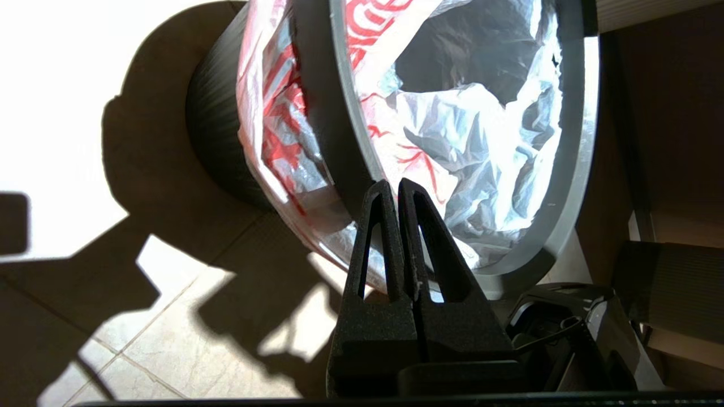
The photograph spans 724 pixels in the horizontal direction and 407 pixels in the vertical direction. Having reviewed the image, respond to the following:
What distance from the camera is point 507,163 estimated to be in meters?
0.257

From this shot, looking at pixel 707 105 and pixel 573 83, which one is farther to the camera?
pixel 707 105

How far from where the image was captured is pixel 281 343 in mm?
445

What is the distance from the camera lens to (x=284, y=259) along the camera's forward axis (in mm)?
441

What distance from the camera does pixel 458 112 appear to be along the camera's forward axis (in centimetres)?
24.3

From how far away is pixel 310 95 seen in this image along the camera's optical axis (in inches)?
4.94

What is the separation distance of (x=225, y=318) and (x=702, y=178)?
1.355 meters

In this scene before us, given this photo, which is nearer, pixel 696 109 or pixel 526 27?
pixel 526 27

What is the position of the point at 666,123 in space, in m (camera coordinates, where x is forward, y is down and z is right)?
(1.037, -0.243, 0.867)

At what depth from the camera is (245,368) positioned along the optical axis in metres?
0.419

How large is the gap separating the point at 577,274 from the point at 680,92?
56.6 cm

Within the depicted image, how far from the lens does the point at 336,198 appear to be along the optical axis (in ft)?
0.457

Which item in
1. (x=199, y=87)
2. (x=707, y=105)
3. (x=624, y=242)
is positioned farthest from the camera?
(x=624, y=242)

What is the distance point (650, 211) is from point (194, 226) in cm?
142.7

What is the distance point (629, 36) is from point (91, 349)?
1302mm

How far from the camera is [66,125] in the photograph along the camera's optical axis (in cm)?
29.7

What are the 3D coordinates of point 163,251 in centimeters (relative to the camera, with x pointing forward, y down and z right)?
(35.2, 4.1, -19.1)

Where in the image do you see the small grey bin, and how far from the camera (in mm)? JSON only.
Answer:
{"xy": [215, 130], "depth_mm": 297}
